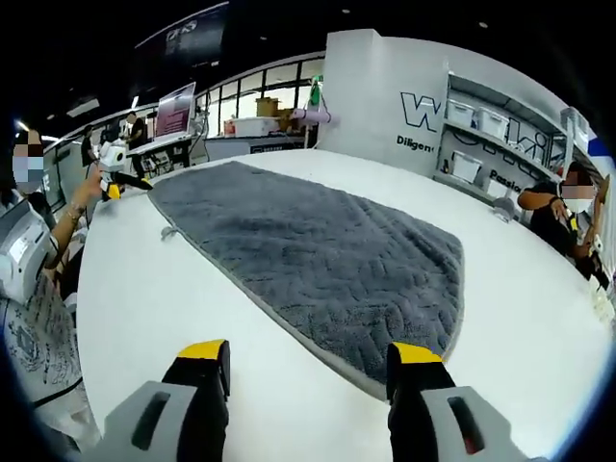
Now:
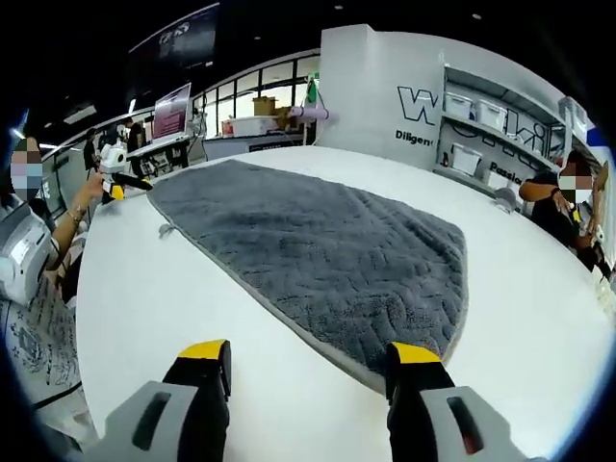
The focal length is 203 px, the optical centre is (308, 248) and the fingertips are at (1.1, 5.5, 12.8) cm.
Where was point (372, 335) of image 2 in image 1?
[371, 343]
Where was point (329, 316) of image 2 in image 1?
[330, 324]
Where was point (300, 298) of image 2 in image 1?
[303, 307]
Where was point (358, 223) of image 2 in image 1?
[359, 232]
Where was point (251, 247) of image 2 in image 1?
[254, 254]
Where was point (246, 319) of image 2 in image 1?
[249, 324]
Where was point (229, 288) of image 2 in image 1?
[229, 292]
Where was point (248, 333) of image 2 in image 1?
[249, 336]
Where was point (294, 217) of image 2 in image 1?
[295, 224]
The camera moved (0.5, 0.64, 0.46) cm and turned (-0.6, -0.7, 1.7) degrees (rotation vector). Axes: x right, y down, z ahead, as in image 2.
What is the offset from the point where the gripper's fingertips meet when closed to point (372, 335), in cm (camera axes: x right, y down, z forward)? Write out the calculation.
Same point in image 1: (371, 343)
Lens distortion: too large to triangulate
Estimated depth ≈ 13.0 cm
Right of the camera ≈ 4.5 cm
Down from the camera ≈ 6.2 cm
From the fingertips = (right, down, depth) − fingertips = (4.5, 6.2, 13.0) − (1.1, 5.5, 12.8) = (3.4, 0.7, 0.2) cm
Is that point where the fingertips would close? maybe
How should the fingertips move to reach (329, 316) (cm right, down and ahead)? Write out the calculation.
Same point in image 1: (330, 324)
Lens distortion: small
With the camera's turn undone = (330, 324) rotated by (0.6, 0.7, -1.7) degrees = (335, 321)
Parallax in x = 335 − 329 = 6 px, too small to triangulate
Estimated depth ≈ 14.5 cm
Right of the camera ≈ 1.5 cm
Down from the camera ≈ 5.1 cm
From the fingertips = (right, down, depth) − fingertips = (1.5, 5.1, 14.5) − (1.1, 5.5, 12.8) = (0.4, -0.4, 1.7) cm
Is that point where the fingertips would close? no
